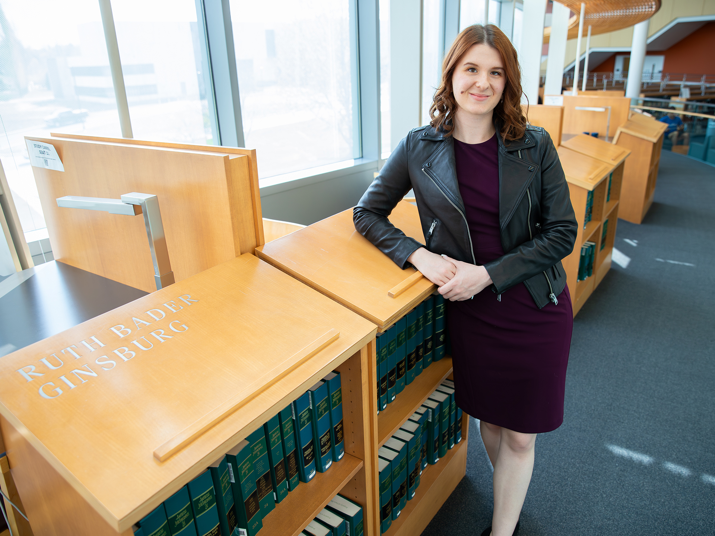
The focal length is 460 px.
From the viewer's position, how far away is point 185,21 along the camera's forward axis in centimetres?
268

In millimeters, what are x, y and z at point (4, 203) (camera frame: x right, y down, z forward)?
(-1140, -210, 1489)

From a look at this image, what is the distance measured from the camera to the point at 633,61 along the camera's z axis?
10281 millimetres

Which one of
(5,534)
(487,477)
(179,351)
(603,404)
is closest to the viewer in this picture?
(179,351)

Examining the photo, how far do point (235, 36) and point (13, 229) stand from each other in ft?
6.65

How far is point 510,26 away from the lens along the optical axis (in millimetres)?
7148

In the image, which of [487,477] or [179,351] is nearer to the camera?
[179,351]

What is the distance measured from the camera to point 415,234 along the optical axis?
1.66m

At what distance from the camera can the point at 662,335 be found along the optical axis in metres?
3.11

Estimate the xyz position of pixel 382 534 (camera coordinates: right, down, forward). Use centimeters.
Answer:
(8, 90, 156)

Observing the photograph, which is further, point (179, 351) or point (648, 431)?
point (648, 431)

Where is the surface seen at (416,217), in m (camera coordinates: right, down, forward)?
(0.23, -0.20, 1.79)

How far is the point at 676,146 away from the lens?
8977 mm

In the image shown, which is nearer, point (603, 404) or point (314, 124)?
point (603, 404)

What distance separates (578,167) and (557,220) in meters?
2.13

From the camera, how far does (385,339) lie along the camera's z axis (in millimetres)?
1458

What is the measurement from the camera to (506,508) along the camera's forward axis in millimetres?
1611

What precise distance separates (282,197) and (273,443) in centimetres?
229

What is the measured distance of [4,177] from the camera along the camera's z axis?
4.78ft

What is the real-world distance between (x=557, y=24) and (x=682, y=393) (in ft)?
15.8

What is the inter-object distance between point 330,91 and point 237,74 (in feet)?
3.43

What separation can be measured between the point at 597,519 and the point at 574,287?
1.74m

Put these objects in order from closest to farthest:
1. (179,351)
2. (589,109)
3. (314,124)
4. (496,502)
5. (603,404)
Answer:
(179,351) → (496,502) → (603,404) → (314,124) → (589,109)
